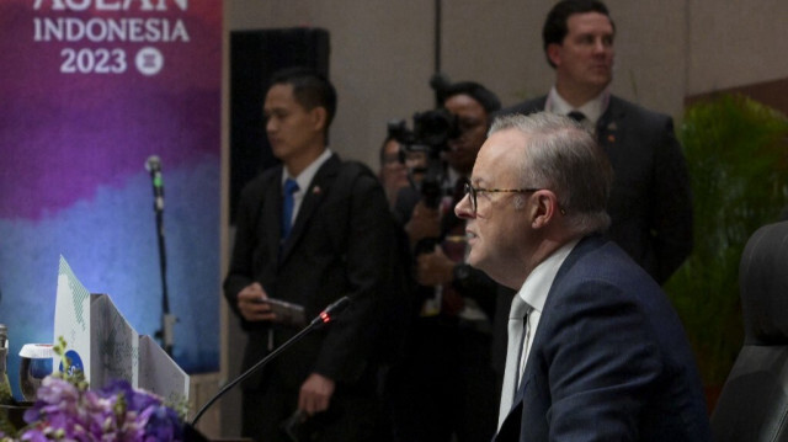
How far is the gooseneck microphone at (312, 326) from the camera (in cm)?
417.8
